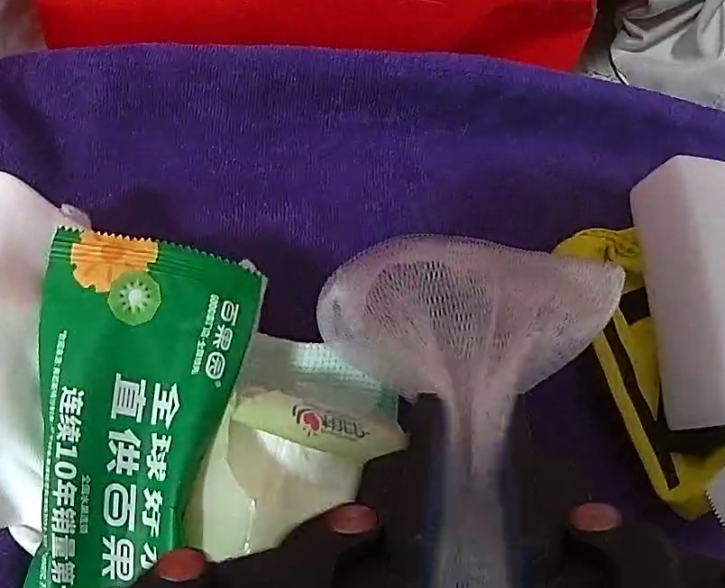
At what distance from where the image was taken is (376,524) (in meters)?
0.080

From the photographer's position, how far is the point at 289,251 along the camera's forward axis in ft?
0.590

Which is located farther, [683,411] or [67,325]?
[683,411]

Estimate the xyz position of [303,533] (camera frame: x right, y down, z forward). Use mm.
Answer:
(-10, 37, 80)

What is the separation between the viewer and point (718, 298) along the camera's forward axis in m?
0.128

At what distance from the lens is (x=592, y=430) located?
0.538 ft

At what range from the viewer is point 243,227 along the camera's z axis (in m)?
0.181

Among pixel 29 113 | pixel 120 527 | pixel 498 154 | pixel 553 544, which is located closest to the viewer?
pixel 553 544

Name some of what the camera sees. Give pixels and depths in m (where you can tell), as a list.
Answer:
- white mesh pouch [469, 302]
- green wipes packet [117, 420]: 0.109 m
- purple cloth basket [316, 149]: 0.191 m
- white sponge block [721, 284]: 0.128 m

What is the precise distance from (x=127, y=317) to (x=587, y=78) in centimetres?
18.0

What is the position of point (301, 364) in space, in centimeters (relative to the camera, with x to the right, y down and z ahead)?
(-1.6, 1.8, 14.3)

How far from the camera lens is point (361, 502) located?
89mm

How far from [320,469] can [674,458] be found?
11.1 cm

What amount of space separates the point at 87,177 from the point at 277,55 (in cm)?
7.9

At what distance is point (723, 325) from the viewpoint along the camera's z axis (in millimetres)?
126

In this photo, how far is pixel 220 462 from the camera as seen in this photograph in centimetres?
11.2

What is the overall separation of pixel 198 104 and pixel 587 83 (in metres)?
0.144

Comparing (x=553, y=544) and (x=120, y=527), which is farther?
(x=120, y=527)
